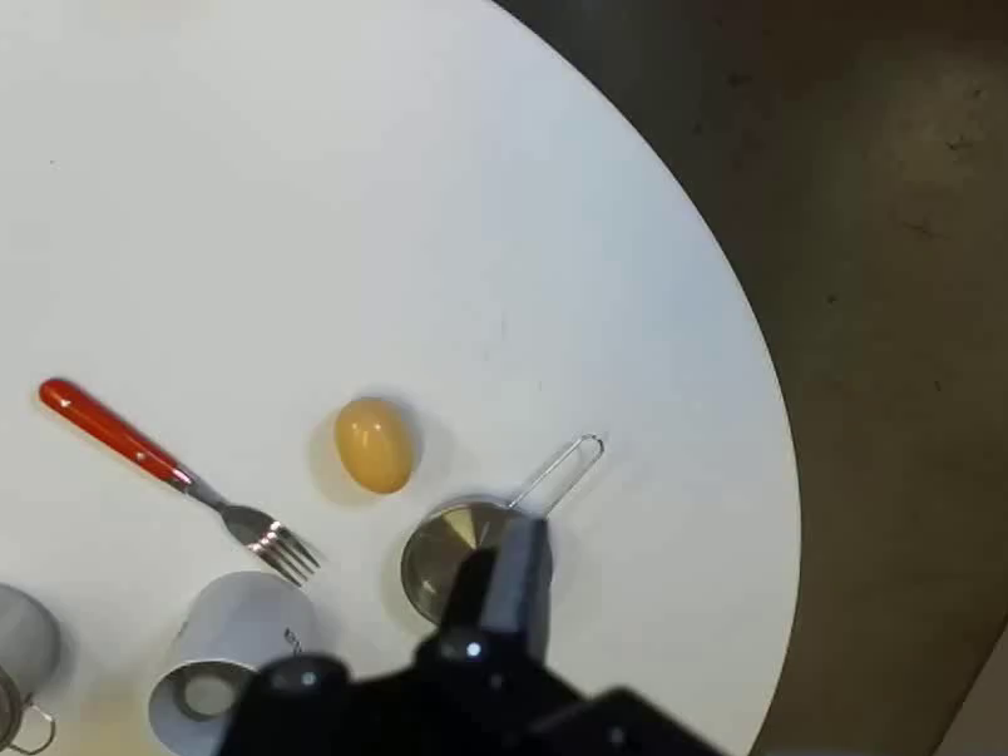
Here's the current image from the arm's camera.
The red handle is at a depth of 54.1 centimeters.
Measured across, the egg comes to 4.4 centimeters.
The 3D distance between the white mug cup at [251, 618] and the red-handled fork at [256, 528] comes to 5.8 centimeters.
